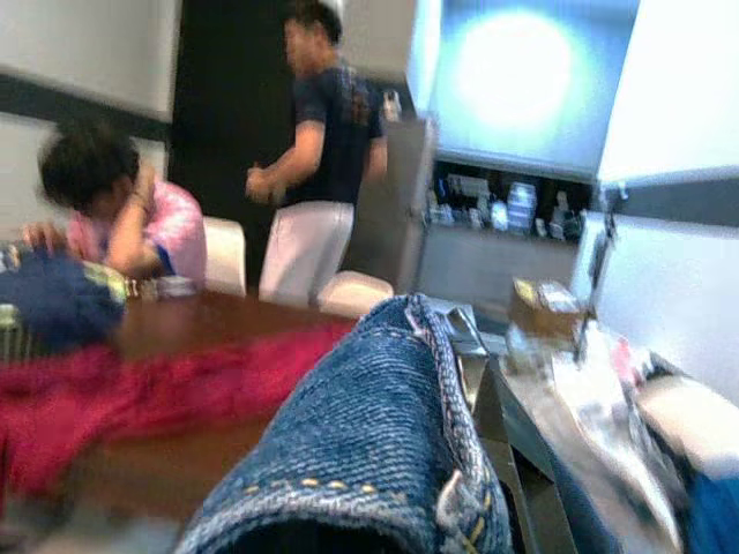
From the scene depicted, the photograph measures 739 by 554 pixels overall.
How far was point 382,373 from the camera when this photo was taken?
7.5cm

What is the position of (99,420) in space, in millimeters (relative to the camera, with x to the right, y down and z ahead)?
(-265, 147, 460)

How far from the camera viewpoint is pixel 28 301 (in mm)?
533

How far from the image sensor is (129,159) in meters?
1.06

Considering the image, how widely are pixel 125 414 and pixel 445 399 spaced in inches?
19.78

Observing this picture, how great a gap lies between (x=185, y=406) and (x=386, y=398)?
19.92 inches

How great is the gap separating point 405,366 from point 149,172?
1.24 m

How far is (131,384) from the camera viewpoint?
519 millimetres

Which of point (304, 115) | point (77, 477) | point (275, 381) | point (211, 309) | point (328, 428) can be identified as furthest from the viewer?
point (304, 115)

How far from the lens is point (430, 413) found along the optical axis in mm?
70

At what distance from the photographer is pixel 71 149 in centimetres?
98.0

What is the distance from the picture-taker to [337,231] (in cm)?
148.0

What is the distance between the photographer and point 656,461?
1.717 ft

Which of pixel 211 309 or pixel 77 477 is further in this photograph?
pixel 211 309

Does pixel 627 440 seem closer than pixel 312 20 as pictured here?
Yes

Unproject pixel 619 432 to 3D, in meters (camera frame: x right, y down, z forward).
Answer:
(0.285, 0.183, 0.531)

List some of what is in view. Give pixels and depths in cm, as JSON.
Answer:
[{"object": "folded denim hem", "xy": [381, 450], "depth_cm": 6.3}]

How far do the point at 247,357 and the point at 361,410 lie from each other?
1.974ft
